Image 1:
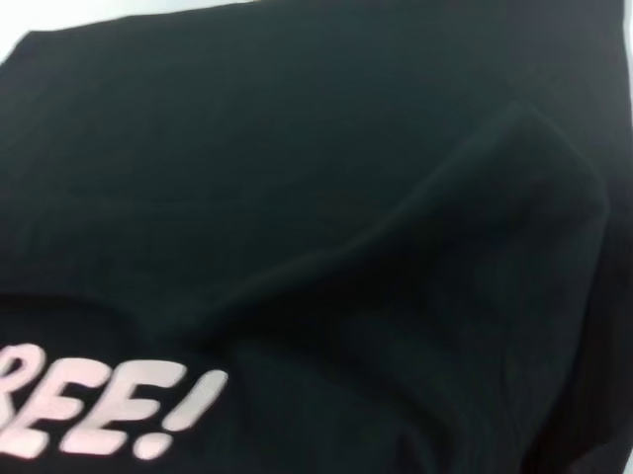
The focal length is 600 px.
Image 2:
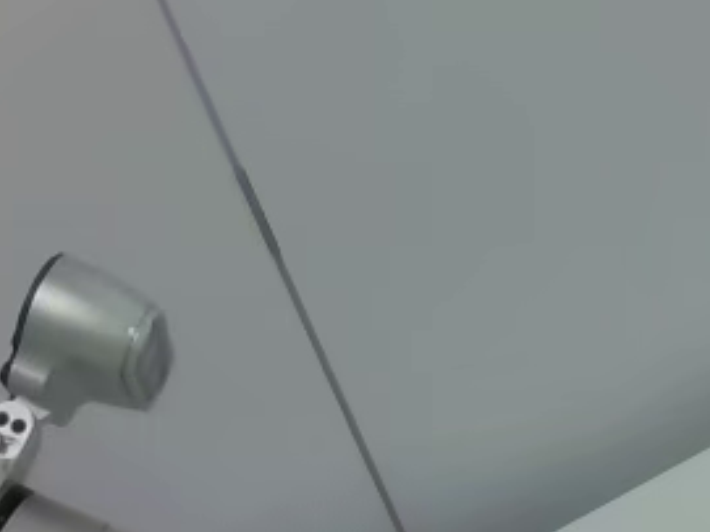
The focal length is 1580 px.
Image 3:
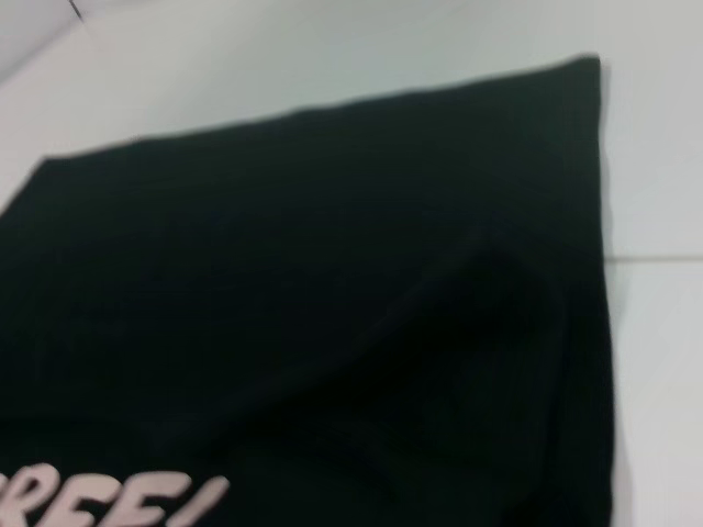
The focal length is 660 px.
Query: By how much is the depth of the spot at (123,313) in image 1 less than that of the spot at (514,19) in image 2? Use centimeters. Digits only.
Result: 46.6
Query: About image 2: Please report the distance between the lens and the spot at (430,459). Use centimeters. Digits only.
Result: 81.2
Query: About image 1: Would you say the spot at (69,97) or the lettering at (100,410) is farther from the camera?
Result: spot at (69,97)
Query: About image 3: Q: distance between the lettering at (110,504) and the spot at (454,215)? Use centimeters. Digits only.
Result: 24.3
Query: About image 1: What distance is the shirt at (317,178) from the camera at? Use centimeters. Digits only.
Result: 34.6
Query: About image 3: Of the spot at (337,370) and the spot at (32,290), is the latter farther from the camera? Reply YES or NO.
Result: YES
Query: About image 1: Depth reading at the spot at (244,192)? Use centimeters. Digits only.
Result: 35.5
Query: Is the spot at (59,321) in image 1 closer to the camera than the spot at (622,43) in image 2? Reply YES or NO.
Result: YES
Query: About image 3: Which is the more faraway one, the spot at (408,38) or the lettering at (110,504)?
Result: spot at (408,38)
